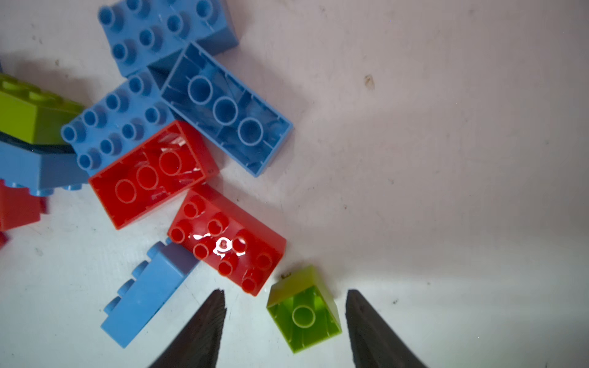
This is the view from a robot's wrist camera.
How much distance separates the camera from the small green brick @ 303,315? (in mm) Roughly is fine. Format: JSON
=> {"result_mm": 119}
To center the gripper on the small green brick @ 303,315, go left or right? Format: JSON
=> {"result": "right"}
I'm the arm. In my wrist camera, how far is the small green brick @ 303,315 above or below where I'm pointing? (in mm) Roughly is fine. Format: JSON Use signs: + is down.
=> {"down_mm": 30}
